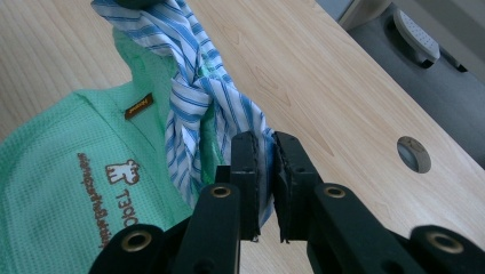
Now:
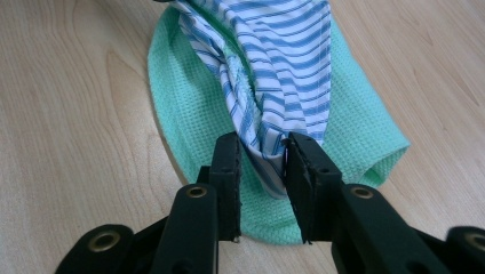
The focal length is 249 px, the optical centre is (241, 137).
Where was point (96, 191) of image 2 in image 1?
out of view
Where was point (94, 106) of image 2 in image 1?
out of view
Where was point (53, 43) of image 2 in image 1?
out of view
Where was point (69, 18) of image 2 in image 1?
out of view
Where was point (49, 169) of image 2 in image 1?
out of view
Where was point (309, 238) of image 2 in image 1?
on the gripper
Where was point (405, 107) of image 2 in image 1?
hidden
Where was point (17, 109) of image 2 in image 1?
out of view
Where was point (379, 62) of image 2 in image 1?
hidden
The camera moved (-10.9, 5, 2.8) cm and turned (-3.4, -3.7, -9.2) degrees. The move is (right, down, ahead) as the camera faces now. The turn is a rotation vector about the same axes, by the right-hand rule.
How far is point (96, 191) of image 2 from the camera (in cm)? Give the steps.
Same point in image 1: out of view, so can't triangulate
Estimated depth ~ 11.5 cm
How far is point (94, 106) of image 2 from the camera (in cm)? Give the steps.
Same point in image 1: out of view, so can't triangulate
Estimated depth ~ 12.8 cm
